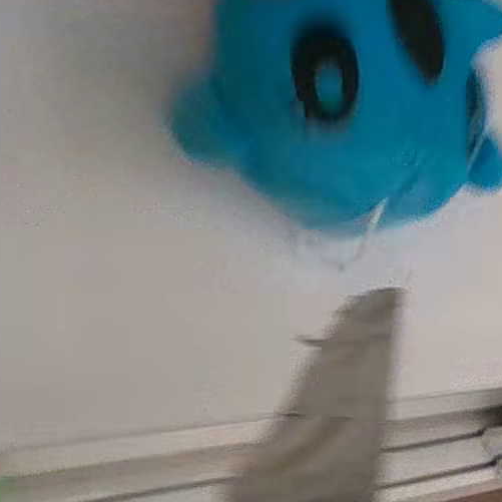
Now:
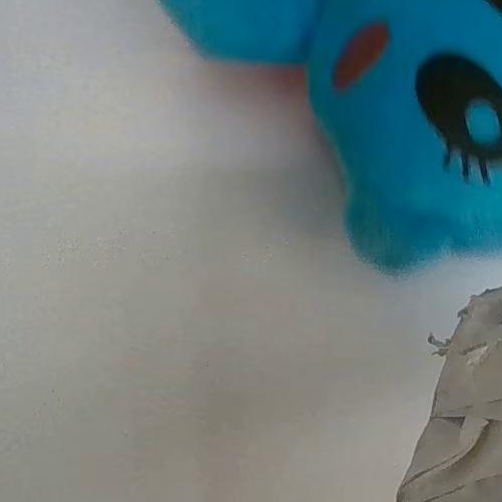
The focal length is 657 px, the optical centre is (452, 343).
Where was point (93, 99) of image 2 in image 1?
out of view
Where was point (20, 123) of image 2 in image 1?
out of view
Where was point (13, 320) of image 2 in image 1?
[2, 89]
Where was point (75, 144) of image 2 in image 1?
out of view
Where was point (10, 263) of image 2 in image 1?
out of view
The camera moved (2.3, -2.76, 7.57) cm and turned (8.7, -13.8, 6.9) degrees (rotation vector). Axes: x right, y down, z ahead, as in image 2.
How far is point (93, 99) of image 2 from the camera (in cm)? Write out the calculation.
In image 1: out of view, so can't triangulate
Estimated depth ~ 22.4 cm
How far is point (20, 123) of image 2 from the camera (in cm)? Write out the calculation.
In image 1: out of view, so can't triangulate
Estimated depth ~ 21.2 cm
